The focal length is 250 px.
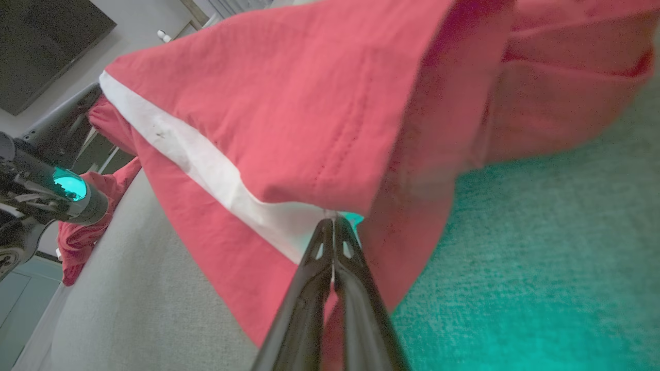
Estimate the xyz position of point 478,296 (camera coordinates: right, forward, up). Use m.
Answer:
(0.046, 0.079, -0.028)

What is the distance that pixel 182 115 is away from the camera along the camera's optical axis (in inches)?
6.65

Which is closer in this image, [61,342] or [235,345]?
[235,345]

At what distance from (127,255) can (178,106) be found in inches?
7.96

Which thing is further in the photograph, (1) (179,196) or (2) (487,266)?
(1) (179,196)

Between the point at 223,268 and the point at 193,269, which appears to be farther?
the point at 193,269

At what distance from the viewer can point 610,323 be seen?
0.06 meters

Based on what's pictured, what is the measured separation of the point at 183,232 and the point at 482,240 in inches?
6.03

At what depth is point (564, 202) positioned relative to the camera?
0.07 metres

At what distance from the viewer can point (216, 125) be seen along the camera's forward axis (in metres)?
0.14

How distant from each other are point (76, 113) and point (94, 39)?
9.337ft

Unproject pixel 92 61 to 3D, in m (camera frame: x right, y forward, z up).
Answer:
(-2.040, 2.069, 1.246)

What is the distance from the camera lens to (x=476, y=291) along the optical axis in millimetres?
79

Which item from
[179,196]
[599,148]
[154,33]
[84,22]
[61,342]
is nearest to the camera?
[599,148]

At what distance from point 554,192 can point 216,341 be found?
0.554ft

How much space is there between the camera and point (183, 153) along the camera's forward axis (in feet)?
0.55

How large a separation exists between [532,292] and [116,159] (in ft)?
8.06

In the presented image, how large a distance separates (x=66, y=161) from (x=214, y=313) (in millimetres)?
213

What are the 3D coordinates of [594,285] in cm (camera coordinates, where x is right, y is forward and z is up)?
(7.0, 6.4, -2.1)

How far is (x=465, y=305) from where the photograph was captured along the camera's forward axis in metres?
0.08

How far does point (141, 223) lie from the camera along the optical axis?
29.1 cm

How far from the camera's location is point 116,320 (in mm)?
235

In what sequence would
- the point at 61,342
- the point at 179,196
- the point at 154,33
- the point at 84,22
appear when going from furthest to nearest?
the point at 154,33 → the point at 84,22 → the point at 61,342 → the point at 179,196
